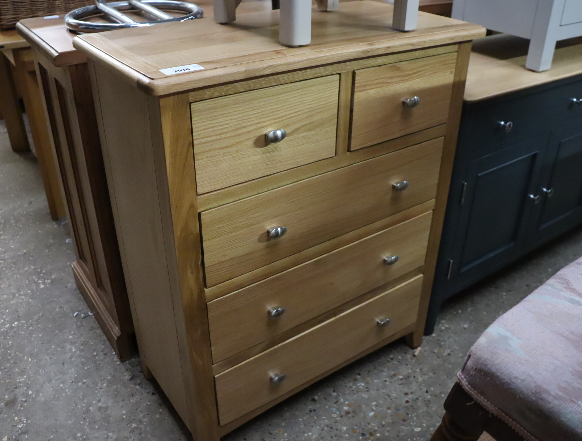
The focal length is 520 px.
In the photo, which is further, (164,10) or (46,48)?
(164,10)

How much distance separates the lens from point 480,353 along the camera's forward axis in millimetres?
837

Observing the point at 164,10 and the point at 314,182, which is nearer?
the point at 314,182

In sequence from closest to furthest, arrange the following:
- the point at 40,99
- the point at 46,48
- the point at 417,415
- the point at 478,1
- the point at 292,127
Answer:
the point at 292,127, the point at 46,48, the point at 417,415, the point at 478,1, the point at 40,99

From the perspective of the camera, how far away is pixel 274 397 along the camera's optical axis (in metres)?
1.38

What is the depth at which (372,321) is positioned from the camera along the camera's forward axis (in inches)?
59.4

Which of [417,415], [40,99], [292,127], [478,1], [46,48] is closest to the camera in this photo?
[292,127]

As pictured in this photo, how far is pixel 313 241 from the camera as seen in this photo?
4.00 ft

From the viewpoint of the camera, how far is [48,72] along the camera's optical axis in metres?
1.40

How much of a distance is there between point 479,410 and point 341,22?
2.89 feet

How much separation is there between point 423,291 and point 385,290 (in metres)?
0.19

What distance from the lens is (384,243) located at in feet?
4.55

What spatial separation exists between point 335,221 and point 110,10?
889 millimetres

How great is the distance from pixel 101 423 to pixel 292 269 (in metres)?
0.74

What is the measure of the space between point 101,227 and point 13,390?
0.58m

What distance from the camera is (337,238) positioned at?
1.27m

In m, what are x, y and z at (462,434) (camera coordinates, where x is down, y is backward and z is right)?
(0.38, -0.91, 0.30)

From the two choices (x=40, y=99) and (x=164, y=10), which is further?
(x=40, y=99)

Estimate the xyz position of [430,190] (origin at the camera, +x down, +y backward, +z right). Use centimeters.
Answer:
(-8, -141, 38)

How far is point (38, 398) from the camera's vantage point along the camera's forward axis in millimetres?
1525

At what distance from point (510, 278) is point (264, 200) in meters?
1.38

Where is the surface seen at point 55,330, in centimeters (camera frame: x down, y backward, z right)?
(38, -178, -81)

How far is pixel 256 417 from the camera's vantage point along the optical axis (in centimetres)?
148
